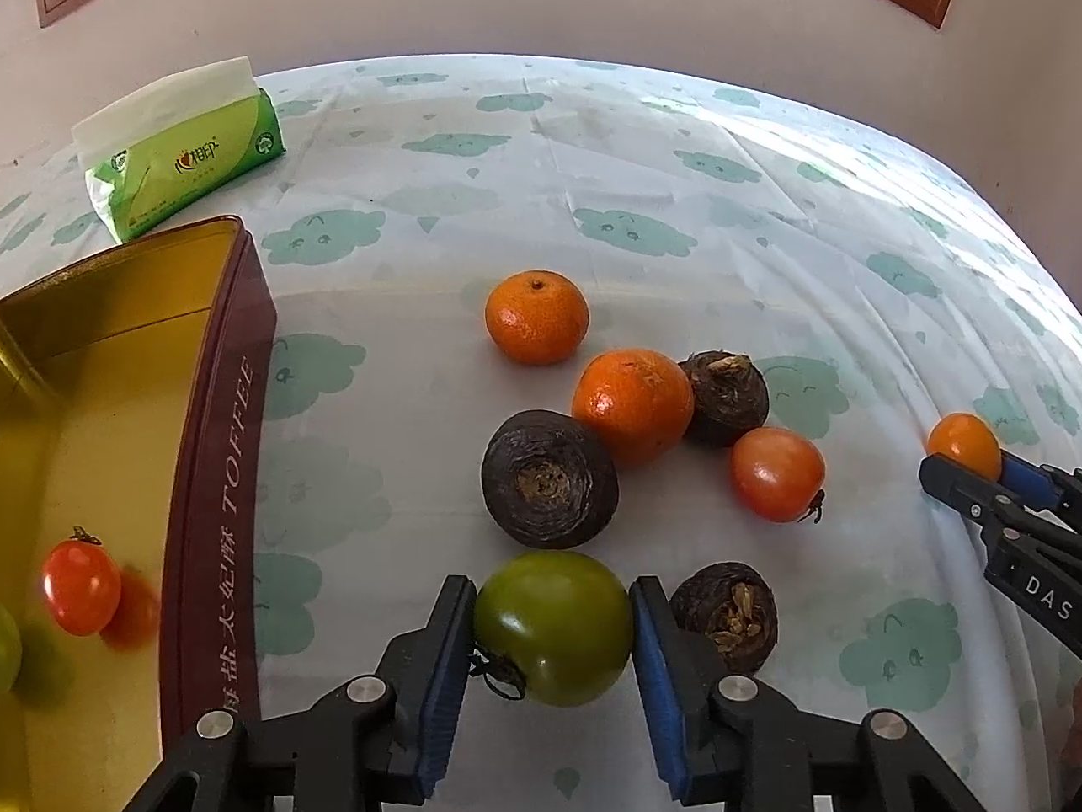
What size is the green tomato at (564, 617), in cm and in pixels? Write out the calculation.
Real span ≈ 2.8 cm
Edges: (516, 665), (611, 572)
Span in pixels = √((611 - 516)² + (665 - 572)²) = 133 px
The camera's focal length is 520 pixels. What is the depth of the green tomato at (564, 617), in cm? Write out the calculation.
Distance from the camera = focal length × real span / span in pixels = 520 × 2.8 / 133 = 10.9 cm
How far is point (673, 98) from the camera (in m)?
0.409
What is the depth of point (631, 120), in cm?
35.3
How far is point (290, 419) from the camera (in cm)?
17.4
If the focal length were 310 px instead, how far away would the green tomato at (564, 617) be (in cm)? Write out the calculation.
Distance from the camera = focal length × real span / span in pixels = 310 × 2.8 / 133 = 6.5 cm
